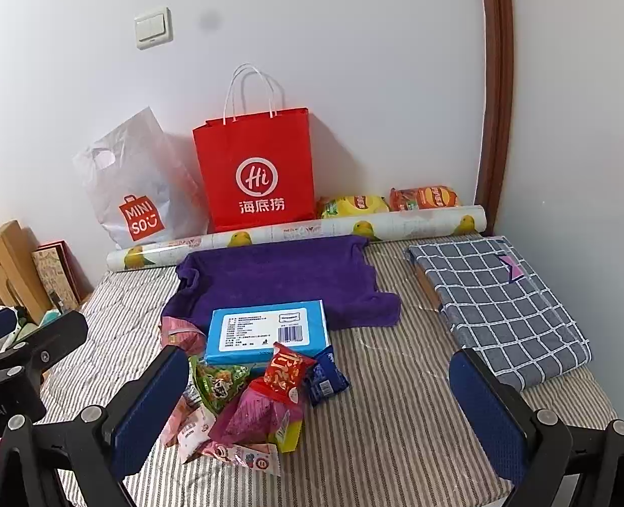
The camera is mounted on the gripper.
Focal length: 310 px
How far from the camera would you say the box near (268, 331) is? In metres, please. 0.383m
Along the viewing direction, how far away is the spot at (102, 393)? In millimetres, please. 355mm
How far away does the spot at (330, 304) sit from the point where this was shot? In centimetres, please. 45.0cm
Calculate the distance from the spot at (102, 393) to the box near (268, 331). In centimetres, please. 28.6cm
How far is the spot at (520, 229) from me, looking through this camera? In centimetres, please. 65.3cm
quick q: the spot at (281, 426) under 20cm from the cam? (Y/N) N
